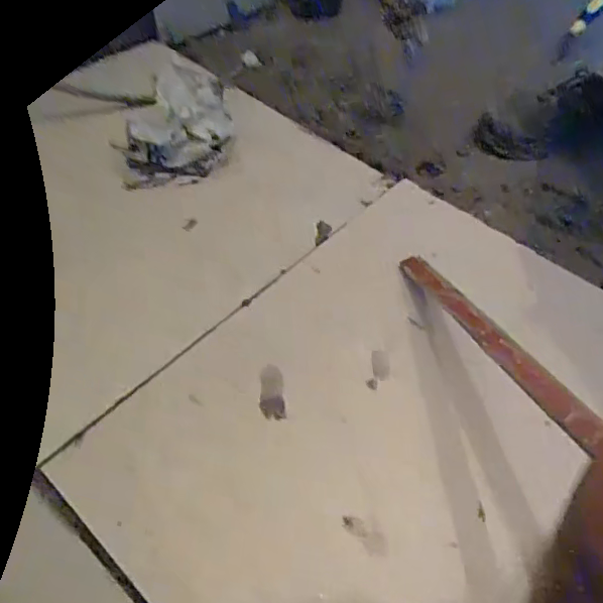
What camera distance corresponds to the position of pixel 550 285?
73.7 cm

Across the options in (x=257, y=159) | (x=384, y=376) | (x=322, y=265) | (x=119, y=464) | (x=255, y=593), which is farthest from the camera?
(x=257, y=159)

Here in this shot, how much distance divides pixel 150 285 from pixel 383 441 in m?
0.47

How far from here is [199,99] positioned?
75.5 cm

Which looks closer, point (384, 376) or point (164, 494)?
point (164, 494)

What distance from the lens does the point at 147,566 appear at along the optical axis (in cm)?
49.7

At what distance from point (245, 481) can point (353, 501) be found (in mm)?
107

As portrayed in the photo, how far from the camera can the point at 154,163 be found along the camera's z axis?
0.78 metres

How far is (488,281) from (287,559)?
0.44 m

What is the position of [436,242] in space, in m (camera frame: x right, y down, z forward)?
(0.182, -0.080, 0.762)

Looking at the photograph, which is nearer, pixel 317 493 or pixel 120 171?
pixel 317 493

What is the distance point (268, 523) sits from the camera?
1.741 feet

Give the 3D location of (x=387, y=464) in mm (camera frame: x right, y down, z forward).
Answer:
(87, 164, 569)

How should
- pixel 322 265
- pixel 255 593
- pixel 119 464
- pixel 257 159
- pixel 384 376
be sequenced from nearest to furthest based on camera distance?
pixel 255 593
pixel 119 464
pixel 384 376
pixel 322 265
pixel 257 159

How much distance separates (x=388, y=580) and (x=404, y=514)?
6.1 centimetres

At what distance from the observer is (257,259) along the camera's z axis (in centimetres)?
86.8

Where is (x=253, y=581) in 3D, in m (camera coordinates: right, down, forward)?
(-0.043, 0.249, 0.501)

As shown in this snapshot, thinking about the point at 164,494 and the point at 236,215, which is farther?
the point at 236,215

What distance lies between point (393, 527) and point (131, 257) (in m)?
0.55

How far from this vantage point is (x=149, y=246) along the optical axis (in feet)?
2.78

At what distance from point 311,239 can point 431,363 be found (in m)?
0.30

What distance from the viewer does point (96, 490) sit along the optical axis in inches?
20.79

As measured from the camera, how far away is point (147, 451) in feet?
1.84
